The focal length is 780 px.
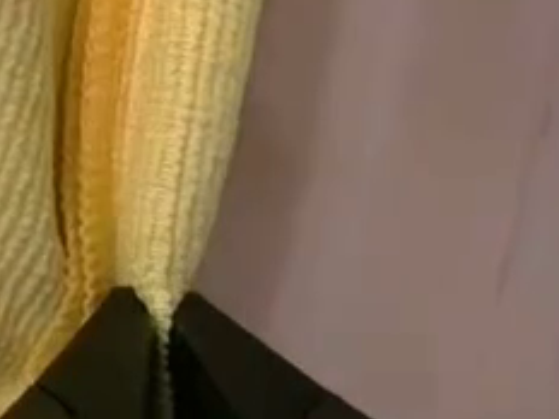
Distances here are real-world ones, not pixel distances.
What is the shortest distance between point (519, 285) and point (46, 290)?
109mm

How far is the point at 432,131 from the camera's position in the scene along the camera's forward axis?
0.519 feet

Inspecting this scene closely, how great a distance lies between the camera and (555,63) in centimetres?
18.3

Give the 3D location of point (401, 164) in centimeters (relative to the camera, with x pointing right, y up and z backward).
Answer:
(2.1, 0.8, -15.3)

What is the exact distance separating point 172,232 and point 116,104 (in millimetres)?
21

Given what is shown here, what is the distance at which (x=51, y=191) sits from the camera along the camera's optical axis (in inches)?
4.22

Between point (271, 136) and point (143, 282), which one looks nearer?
point (143, 282)

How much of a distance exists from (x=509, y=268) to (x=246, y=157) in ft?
0.239

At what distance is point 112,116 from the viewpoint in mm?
110

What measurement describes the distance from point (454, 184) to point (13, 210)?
0.092 m

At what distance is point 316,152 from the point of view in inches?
5.47

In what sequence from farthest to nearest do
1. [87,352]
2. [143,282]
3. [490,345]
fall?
[490,345] > [143,282] > [87,352]

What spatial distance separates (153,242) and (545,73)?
0.109 meters

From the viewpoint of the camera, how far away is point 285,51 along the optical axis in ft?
0.437

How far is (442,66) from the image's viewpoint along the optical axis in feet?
0.522

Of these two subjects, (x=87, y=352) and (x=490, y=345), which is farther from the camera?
(x=490, y=345)

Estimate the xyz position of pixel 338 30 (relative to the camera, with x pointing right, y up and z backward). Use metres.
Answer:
(0.009, 0.031, -0.141)

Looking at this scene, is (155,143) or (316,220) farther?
(316,220)

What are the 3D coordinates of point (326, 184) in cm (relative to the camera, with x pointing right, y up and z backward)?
(0.7, 0.4, -14.1)

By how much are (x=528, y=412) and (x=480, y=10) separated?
3.38 inches

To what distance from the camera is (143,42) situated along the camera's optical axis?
0.108 metres

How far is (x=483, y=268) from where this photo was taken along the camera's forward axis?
0.171 meters

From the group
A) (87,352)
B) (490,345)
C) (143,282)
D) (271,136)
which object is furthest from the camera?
(490,345)
